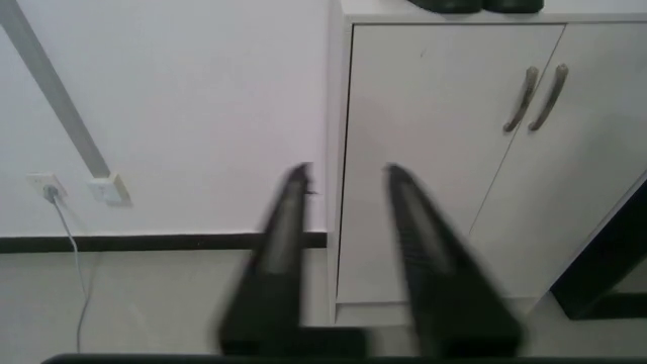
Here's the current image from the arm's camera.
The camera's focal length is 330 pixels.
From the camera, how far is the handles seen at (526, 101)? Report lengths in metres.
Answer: 0.470 metres
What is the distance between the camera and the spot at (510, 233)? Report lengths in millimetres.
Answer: 699 millimetres
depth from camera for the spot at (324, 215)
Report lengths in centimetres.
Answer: 106.8 centimetres
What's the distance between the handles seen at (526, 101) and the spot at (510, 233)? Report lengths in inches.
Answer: 13.3 inches
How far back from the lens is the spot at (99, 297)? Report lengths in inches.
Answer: 40.2 inches
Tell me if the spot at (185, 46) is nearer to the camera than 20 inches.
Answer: No
